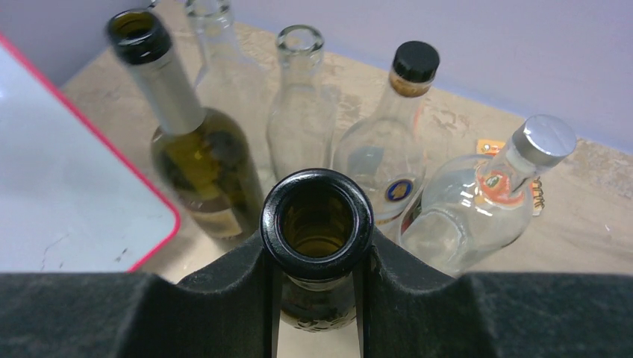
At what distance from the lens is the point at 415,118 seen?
0.805 ft

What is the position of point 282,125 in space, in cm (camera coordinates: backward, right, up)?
(-26.0, -3.2, 4.7)

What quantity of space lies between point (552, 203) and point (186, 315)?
51.7 centimetres

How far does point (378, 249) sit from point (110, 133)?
506 mm

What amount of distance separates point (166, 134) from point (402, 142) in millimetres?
174

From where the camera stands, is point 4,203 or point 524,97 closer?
point 4,203

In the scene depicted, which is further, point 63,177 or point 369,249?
point 63,177

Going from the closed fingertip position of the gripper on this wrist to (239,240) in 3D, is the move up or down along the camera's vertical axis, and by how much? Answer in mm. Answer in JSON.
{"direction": "down", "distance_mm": 43}

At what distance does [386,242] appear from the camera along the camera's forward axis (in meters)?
0.10

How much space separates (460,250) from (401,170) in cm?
10.5

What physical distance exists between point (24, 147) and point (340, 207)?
320mm

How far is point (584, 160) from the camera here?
0.48m

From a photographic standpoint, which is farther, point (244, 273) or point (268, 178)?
point (268, 178)

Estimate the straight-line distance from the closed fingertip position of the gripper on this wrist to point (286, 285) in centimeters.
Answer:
3.7

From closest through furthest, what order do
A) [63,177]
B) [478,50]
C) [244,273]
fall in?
[244,273] → [63,177] → [478,50]

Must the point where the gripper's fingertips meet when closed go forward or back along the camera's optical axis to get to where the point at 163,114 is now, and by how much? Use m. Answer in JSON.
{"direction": "forward", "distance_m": 0.042}

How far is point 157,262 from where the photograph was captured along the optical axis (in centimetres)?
38.8

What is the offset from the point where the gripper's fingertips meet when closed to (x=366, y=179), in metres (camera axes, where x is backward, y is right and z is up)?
(-0.134, 0.040, 0.020)

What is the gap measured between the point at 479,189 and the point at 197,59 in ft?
1.61

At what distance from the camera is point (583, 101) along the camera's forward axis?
0.46 m

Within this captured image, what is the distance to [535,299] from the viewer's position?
0.03 meters

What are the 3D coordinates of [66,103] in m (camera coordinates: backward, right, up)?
(-0.291, -0.233, 0.074)

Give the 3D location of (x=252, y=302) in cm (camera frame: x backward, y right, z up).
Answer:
(-7.4, -1.6, -2.7)

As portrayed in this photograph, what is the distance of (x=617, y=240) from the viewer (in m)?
0.42

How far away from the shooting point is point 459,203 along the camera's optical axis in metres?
0.28

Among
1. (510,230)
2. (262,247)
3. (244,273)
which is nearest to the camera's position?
(244,273)

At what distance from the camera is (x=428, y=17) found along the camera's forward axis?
0.45m
